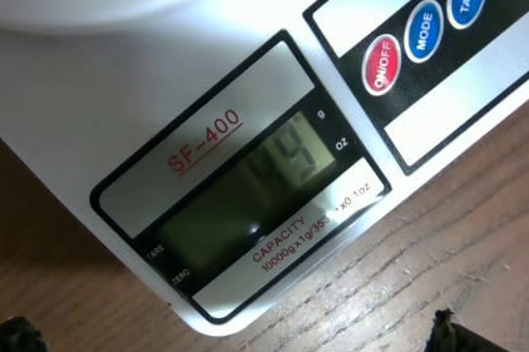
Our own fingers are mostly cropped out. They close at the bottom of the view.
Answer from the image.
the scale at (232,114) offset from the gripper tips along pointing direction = 35 mm.
